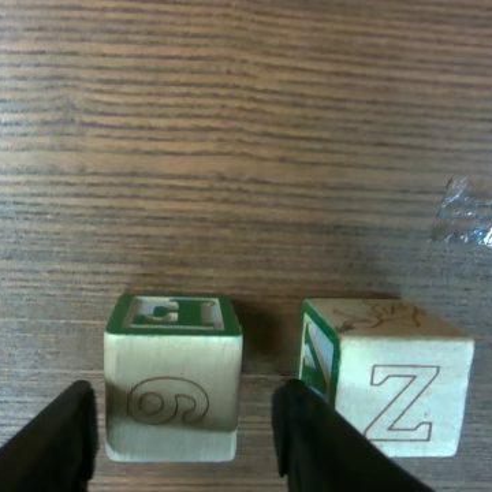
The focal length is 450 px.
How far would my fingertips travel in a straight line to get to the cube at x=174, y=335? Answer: The gap between the jaw tips and the cube at x=174, y=335 is about 0.015 metres.
